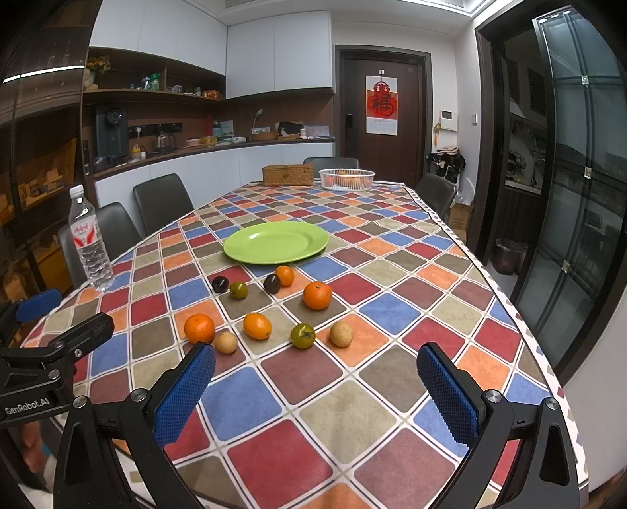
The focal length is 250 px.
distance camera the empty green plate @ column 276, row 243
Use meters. That's 0.522 meters.
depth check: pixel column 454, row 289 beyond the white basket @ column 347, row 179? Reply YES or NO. NO.
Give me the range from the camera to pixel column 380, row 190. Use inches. That's 42.0 inches.
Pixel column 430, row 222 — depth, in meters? It's about 0.678 meters away.
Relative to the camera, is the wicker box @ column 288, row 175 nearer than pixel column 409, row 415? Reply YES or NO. NO.
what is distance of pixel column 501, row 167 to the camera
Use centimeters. About 145.6 centimeters from the camera.
